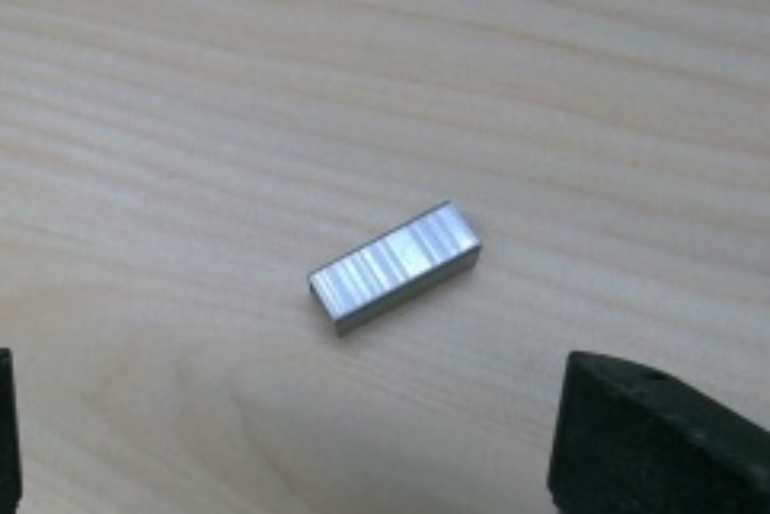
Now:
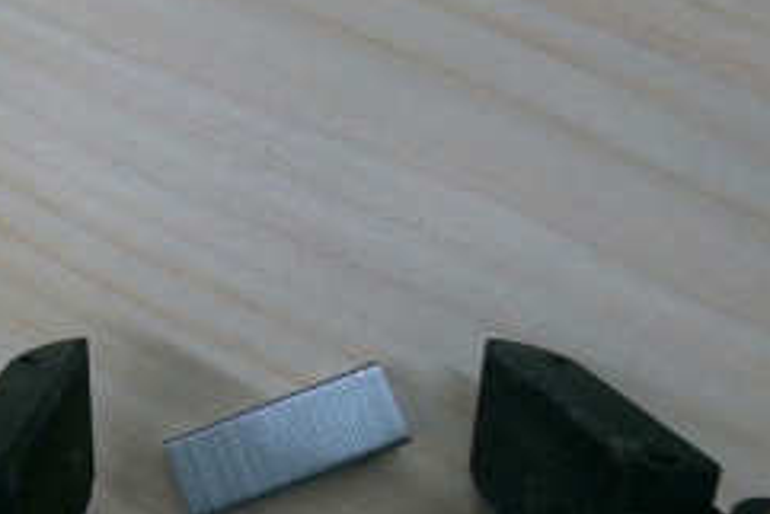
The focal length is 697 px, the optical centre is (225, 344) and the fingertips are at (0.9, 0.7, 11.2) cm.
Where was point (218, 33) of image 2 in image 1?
[300, 24]
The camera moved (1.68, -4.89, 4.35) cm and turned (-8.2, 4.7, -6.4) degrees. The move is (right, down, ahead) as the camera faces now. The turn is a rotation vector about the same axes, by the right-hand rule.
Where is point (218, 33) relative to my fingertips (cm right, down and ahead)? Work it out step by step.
Same point in image 1: (300, 24)
Lens distortion: small
Without the rotation = (300, 24) rotated by (8.2, -4.7, 6.4) degrees = (290, -95)
Parallax in y = -95 - 33 = -128 px
Pixels from centre = -95 - 344 = -439 px
Depth = (focal length · move down - pixels from centre · move ahead) / parallax = (697 · (-4.89) - (-439) · 4.35) / (-128) = (-3408.33 - (-1909.65)) / (-128) = -1498.68 / (-128) = 11.7 cm
Right of the camera = (x - centre x) · depth / focal length = (218 - 225) · 11.7 / 697 = -0.1 cm
Down from the camera = (y - centre y) · depth / focal length = (33 - 344) · 11.7 / 697 = -5.2 cm
From the fingertips = (right, down, depth) - fingertips = (-0.1, -5.2, 11.7) - (0.9, 0.7, 11.2) = (-1.0, -5.9, 0.5) cm
Between the fingers? no
